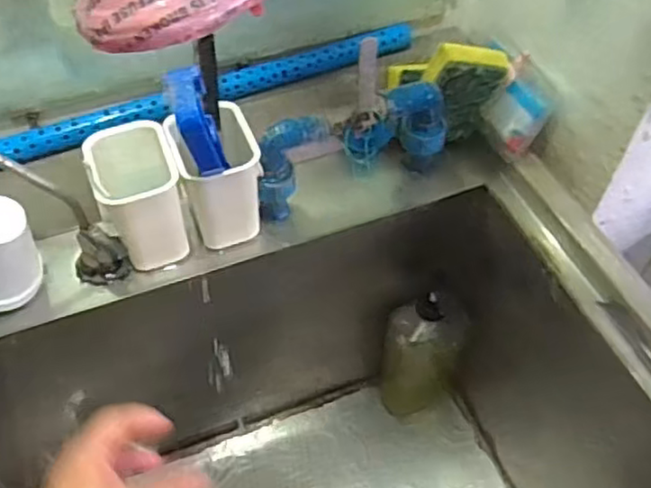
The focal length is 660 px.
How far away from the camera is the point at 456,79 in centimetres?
67.1

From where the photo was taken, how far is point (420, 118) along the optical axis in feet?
2.214

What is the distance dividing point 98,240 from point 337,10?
1.130ft

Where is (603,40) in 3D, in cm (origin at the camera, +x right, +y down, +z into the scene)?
(24.2, -17.8, 58.6)

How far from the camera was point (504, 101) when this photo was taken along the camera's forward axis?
0.693 meters

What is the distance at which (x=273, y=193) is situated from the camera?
62.8cm

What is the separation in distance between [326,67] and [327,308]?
0.414 m

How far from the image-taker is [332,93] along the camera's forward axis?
2.302 ft

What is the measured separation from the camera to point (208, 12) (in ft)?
0.725

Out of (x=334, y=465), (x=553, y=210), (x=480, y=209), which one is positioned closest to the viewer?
(x=553, y=210)

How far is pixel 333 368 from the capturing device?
0.998 meters

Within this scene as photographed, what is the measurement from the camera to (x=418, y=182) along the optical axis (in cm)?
73.8

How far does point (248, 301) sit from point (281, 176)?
1.295 ft

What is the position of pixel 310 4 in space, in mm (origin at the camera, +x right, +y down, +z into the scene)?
(-16, -252, 694)

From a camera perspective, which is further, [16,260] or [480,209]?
[480,209]

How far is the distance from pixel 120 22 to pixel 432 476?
33.53 inches

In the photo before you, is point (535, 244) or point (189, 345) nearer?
point (535, 244)

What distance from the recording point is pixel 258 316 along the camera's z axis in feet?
3.245

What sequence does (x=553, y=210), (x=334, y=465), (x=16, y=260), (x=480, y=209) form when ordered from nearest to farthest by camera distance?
(x=16, y=260), (x=553, y=210), (x=480, y=209), (x=334, y=465)

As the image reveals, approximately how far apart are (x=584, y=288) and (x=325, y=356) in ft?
1.512

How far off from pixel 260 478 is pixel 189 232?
1.413ft

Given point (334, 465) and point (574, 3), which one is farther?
point (334, 465)

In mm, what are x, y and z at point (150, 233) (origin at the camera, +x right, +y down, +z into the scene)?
(-155, -9, 581)
